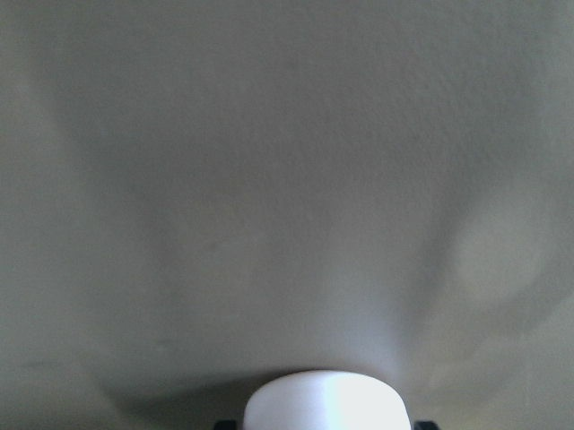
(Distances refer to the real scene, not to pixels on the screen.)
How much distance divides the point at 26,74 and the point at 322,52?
4.5cm

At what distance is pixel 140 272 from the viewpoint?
0.10 metres

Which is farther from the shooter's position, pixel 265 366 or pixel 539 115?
pixel 265 366

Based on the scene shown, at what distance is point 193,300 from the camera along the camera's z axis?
0.10 meters

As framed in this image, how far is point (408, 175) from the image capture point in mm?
75

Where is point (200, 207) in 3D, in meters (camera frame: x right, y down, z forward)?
(-0.017, -0.001, 0.081)

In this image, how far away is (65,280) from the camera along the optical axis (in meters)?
0.10

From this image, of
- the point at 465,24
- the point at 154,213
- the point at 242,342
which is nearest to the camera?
the point at 465,24

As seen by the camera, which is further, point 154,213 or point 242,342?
point 242,342

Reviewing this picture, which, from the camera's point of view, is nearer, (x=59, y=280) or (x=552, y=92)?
(x=552, y=92)

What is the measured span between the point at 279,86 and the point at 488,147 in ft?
0.12

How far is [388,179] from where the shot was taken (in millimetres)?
76

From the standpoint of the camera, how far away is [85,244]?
0.09 meters

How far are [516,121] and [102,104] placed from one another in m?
0.07

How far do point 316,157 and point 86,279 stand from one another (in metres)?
0.06

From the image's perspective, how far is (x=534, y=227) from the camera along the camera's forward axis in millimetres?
85

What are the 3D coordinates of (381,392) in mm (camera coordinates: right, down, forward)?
(30, 57, 131)

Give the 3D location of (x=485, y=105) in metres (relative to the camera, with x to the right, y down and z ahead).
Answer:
(0.031, -0.017, 0.065)

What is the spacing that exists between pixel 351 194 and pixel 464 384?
10.0 cm

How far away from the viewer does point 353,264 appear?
9.4cm

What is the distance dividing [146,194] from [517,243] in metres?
0.08

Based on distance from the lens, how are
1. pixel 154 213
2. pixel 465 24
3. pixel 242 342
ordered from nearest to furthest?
1. pixel 465 24
2. pixel 154 213
3. pixel 242 342

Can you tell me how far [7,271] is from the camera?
97 millimetres
